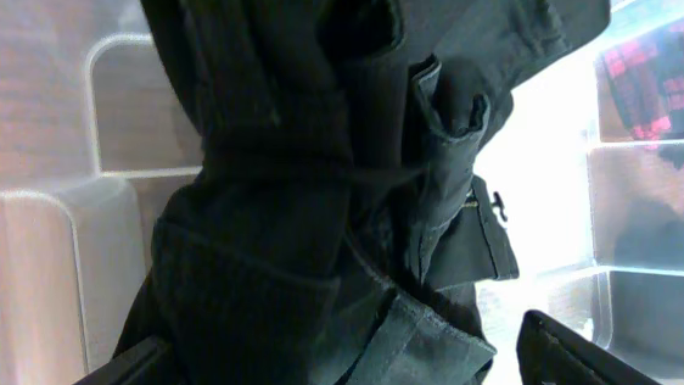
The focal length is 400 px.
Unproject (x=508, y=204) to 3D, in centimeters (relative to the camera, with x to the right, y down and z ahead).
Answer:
(12.0, 0.8, 28.0)

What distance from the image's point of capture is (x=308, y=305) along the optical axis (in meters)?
0.077

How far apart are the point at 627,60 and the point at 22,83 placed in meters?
0.399

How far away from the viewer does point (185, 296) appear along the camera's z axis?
0.078 m

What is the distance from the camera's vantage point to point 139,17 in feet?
0.666

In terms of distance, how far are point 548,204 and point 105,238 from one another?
29.1 centimetres

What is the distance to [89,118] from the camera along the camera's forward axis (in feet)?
0.641

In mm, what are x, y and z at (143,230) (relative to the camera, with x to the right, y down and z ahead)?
(-101, 19, 203)

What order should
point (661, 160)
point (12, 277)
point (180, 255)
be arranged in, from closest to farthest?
point (180, 255)
point (12, 277)
point (661, 160)

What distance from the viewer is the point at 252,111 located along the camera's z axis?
0.079 metres

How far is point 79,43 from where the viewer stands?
7.65 inches

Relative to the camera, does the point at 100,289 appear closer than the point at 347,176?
No

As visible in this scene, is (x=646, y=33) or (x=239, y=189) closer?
(x=239, y=189)

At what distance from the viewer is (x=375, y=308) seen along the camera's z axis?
0.305 feet

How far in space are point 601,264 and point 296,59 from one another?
33.5 cm

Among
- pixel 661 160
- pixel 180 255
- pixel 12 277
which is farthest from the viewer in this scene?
pixel 661 160

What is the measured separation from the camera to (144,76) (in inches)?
7.91

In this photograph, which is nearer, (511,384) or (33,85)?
(33,85)

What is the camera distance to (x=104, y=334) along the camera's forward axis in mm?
197

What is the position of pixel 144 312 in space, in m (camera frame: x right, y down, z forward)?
(-0.040, 0.025, 0.082)

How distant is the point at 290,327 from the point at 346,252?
0.75 inches

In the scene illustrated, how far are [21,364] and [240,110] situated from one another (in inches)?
7.51

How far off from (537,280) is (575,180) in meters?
0.086
